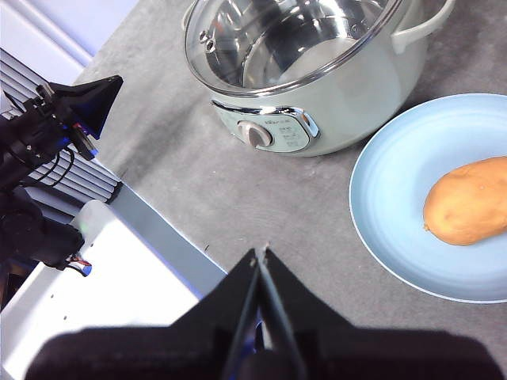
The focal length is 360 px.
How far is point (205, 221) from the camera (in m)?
0.462
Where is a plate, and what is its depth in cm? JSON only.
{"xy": [449, 132], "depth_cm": 36.2}
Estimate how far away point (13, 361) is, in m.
0.520
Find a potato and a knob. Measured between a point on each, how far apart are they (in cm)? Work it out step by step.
Potato: at (465, 205), depth ~ 28.3 cm
Knob: at (256, 134), depth ~ 36.6 cm
Gap across the image ~ 17.9 cm
Depth gap = 36.6 - 28.3 = 8.3 cm
Distance = sqrt(gap across the image**2 + depth gap**2) = sqrt(17.9**2 + 8.3**2) = 19.7 cm
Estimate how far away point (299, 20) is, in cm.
47.1
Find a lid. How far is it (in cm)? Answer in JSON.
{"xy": [250, 47], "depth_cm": 46.9}
